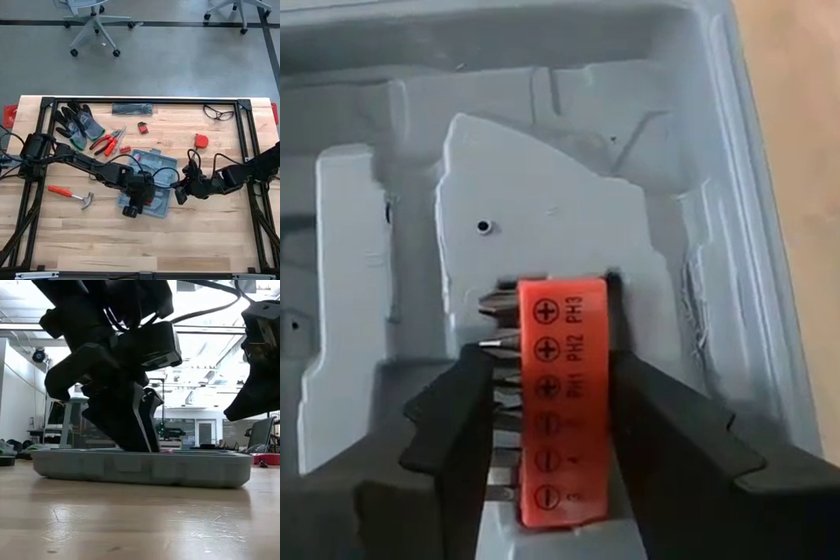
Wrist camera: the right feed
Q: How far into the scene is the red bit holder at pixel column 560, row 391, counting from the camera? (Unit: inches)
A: ~4 inches
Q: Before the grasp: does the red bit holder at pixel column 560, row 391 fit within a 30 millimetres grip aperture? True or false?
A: true
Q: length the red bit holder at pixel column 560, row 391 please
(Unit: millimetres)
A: ~45 millimetres
